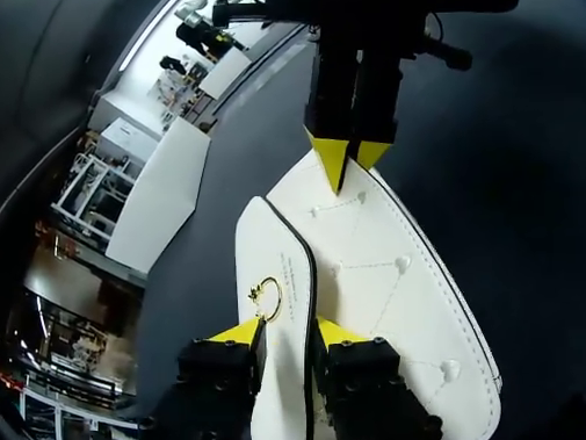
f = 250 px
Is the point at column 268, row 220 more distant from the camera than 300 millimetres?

no

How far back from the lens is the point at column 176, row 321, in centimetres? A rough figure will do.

35

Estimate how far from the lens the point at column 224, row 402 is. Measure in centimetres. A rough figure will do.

6

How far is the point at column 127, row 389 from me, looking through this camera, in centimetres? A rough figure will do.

260

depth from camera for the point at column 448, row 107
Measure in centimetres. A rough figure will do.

18

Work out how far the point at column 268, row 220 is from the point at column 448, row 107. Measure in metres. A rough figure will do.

0.20

